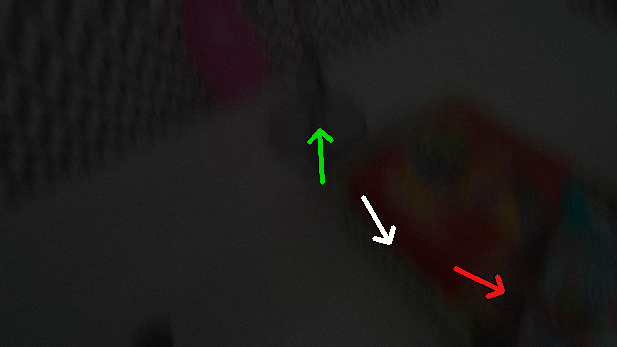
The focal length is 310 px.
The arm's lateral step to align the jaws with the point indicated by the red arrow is 15.9 centimeters to the right.
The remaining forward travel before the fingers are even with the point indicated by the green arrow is 36.2 centimeters.
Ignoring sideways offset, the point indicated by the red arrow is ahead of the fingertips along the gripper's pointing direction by 12.0 centimeters.
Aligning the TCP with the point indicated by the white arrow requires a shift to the right.
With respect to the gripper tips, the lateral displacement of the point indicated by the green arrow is 2.0 centimeters to the right.
